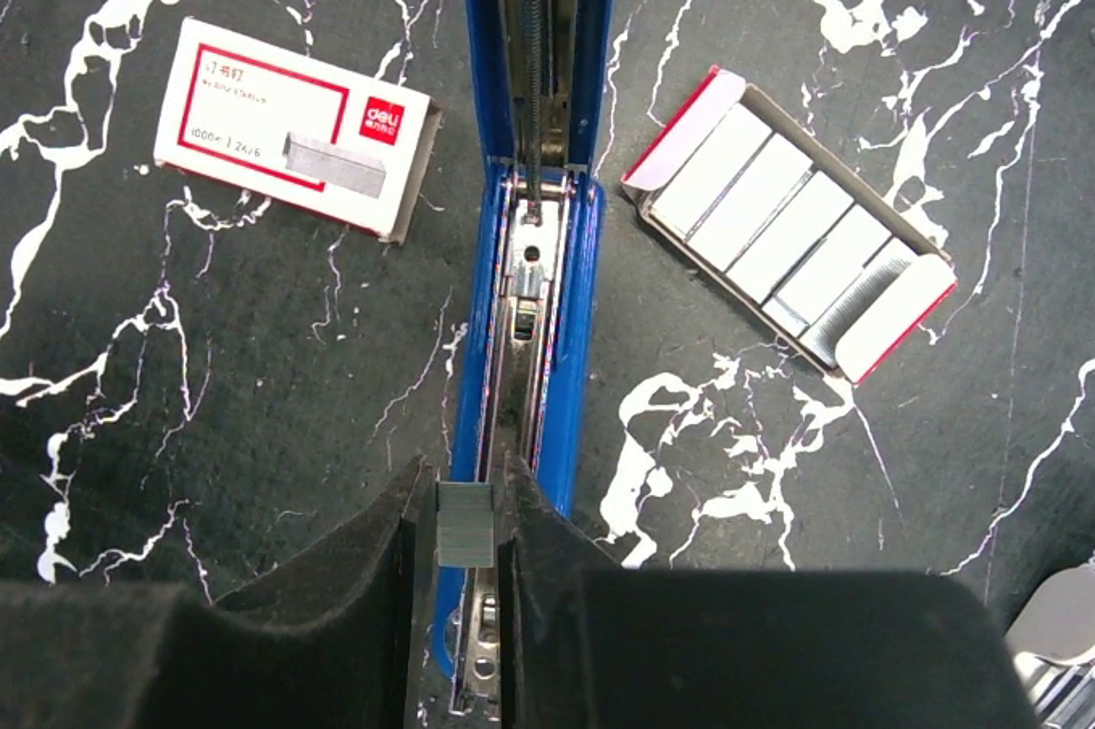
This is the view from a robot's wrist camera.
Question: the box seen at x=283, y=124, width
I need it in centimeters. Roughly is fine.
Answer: 4 centimeters.

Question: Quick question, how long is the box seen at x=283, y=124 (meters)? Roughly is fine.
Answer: 0.07 meters.

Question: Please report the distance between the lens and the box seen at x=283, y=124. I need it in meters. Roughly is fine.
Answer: 0.18 meters.

